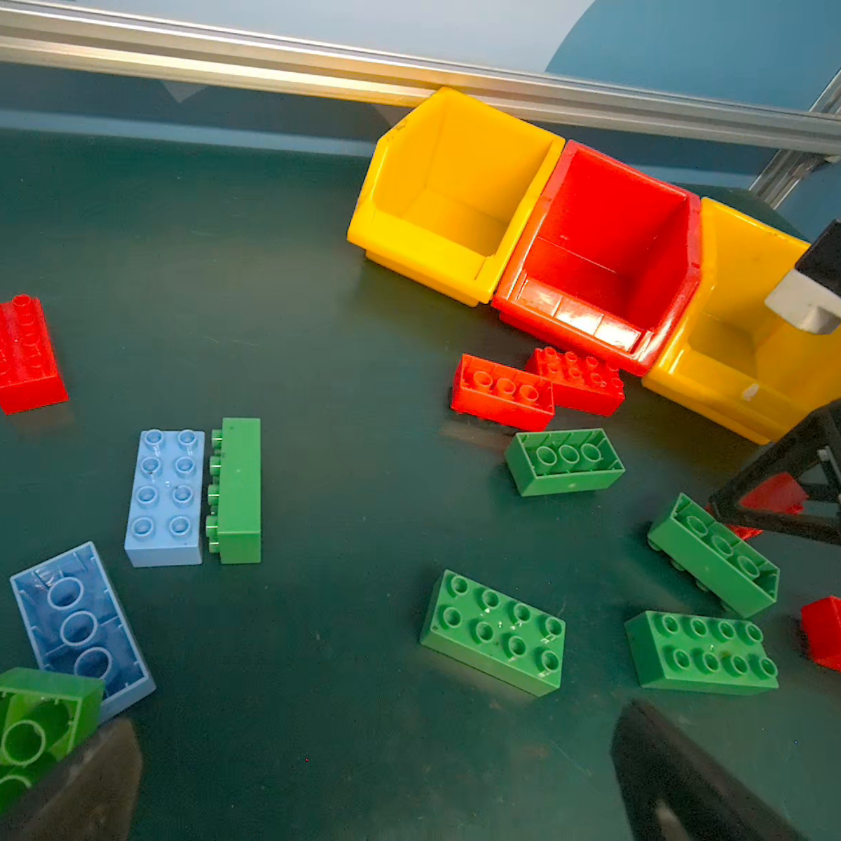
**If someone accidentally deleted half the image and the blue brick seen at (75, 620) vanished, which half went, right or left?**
left

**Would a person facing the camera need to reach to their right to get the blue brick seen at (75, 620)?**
yes

